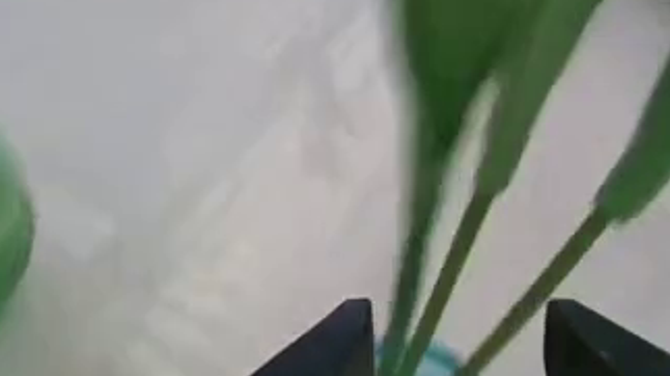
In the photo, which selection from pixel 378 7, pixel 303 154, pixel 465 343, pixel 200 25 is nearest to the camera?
pixel 465 343

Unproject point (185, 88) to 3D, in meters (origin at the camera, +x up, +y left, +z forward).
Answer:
(0.055, 0.082, 0.385)

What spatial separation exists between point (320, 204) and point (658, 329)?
0.216 m

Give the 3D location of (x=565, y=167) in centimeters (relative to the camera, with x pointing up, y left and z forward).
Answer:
(1.4, -15.8, 45.0)

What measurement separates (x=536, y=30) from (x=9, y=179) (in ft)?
0.636

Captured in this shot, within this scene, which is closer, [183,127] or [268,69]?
[183,127]

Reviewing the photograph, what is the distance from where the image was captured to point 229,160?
1.187 feet

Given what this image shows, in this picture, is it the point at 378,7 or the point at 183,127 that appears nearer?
the point at 183,127

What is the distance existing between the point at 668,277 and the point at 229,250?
0.281 metres

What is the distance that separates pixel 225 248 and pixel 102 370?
0.263ft

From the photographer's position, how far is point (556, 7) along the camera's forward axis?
0.115 metres

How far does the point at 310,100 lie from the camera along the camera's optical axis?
41.0cm

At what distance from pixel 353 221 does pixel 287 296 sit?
0.205 ft

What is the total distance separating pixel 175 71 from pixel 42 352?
0.581 ft

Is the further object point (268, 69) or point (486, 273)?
point (268, 69)

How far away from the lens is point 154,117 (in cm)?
36.5

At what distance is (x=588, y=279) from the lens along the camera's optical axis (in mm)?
390

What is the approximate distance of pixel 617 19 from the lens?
60.7 centimetres

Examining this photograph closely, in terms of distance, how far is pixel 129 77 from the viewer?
37.7cm

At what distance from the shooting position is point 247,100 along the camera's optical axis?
0.394 m

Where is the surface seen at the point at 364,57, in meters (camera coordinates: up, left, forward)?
(0.087, -0.020, 0.452)

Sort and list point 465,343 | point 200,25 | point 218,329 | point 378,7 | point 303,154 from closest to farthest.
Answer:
1. point 218,329
2. point 465,343
3. point 303,154
4. point 200,25
5. point 378,7

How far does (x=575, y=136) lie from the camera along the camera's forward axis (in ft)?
1.563
